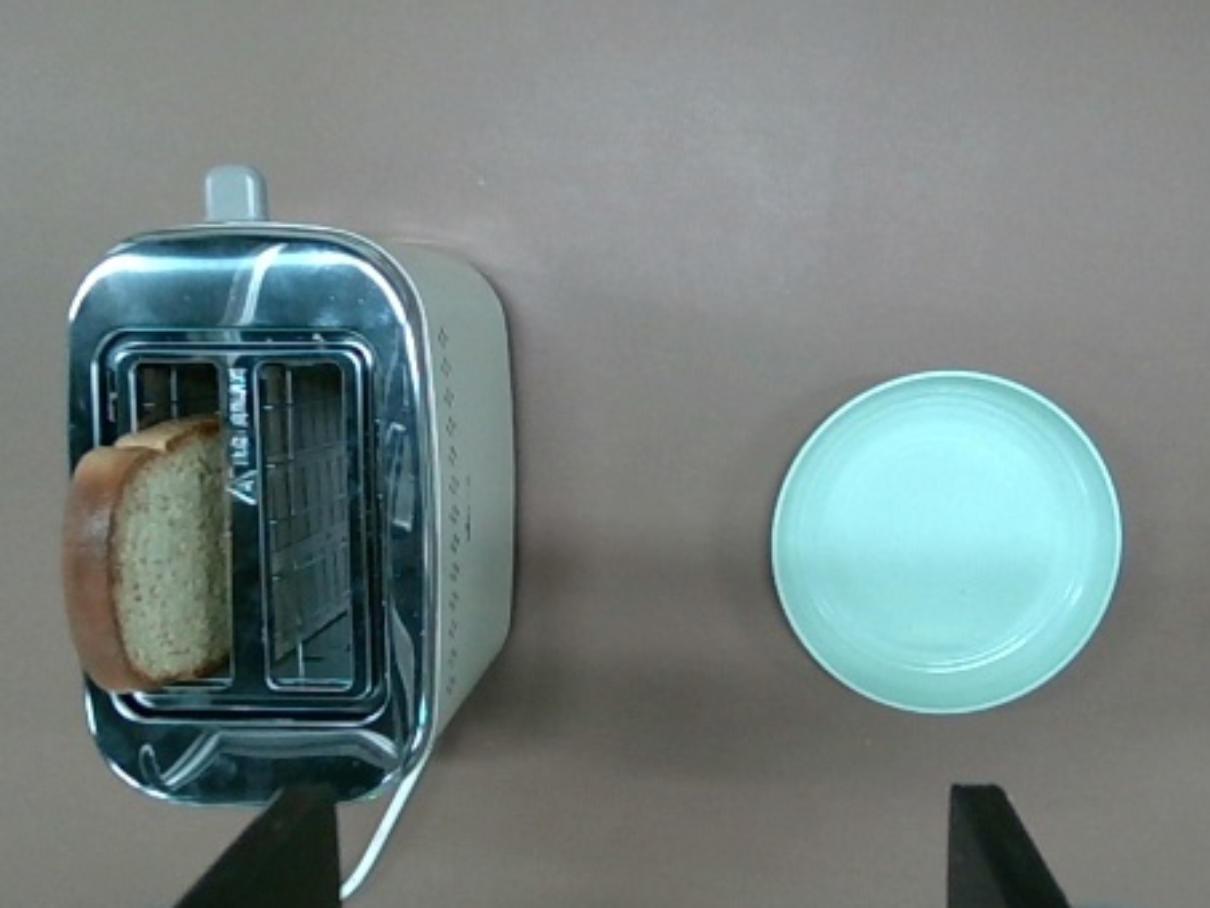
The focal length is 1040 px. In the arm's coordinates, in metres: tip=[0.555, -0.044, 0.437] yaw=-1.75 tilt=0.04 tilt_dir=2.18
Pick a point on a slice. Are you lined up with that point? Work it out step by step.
Slice: pixel (148, 551)
Spot straight below the gripper: (718, 434)
Gap right in the image ~ -0.217 m
Gap up in the image ~ -0.014 m
Image right, in the arm's axes = (cos(yaw), sin(yaw)) = (cos(-1.75), sin(-1.75)) = (-0.178, -0.984)
Image up, in the arm's axes = (-sin(yaw), cos(yaw)) = (0.984, -0.178)
Move = gap right * image right + gap up * image up = -0.217 * (-0.178, -0.984) + (-0.014) * (0.984, -0.178) = (0.025, 0.216) m
Target = tip + move = (0.555, -0.044) + (0.025, 0.216) = (0.580, 0.172) m
Length of the move = sqrt(0.025**2 + 0.216**2) = 0.217 m
Lined up (within 0.02 m)? 0.217 >= 0.02, so no
